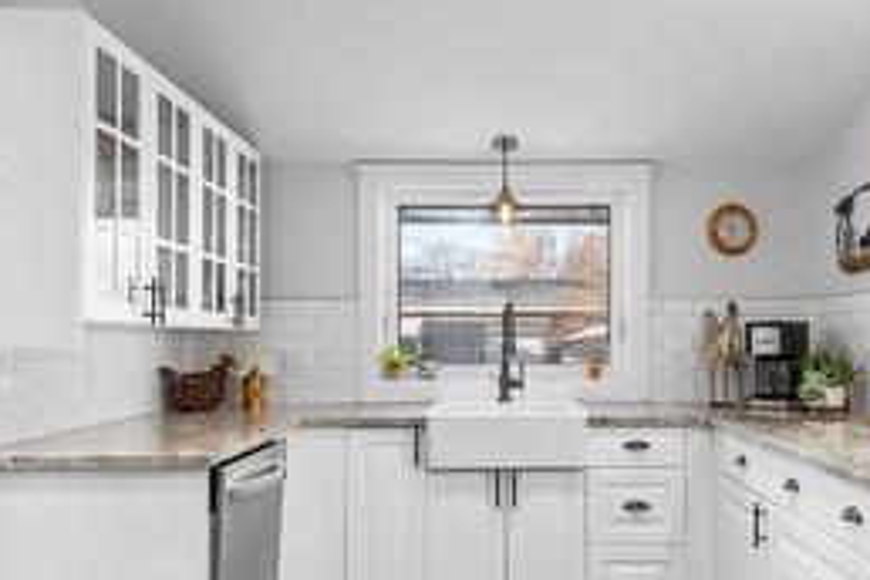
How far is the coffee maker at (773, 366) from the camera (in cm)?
367.8
